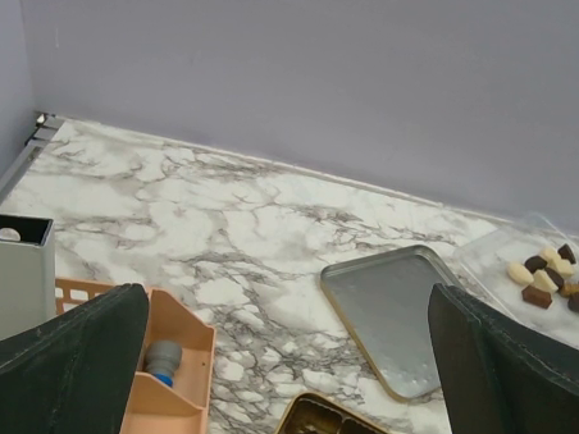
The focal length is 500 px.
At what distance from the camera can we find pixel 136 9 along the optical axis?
630 millimetres

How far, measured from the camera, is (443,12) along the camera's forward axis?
1.967 feet

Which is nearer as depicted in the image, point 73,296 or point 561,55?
point 73,296

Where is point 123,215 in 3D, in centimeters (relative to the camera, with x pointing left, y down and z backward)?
(20.0, -0.1, -61.4)

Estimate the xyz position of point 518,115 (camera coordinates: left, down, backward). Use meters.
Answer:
(-0.315, -0.139, -0.682)

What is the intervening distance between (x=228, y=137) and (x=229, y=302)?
0.933ft

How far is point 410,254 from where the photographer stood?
0.680 metres

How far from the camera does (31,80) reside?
70.5 cm

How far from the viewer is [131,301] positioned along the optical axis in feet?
0.444

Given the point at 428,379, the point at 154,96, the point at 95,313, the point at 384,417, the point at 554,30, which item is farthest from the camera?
the point at 154,96

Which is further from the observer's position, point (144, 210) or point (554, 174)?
point (554, 174)

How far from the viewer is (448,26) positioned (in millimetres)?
609

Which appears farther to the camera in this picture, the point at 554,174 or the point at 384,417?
the point at 554,174

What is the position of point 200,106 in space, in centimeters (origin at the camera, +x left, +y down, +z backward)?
(12.4, -15.4, -71.4)

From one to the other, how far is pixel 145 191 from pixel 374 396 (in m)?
0.378

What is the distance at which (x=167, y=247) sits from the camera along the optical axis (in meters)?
0.594

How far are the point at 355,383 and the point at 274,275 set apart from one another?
15.8cm

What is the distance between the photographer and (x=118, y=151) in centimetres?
69.9

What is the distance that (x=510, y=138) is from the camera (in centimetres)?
70.6

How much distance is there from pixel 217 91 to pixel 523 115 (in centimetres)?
42.2

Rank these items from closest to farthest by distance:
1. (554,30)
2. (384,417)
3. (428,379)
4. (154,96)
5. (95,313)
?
(95,313) < (384,417) < (428,379) < (554,30) < (154,96)

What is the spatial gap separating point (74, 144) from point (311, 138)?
326 mm

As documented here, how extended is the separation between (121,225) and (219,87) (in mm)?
232
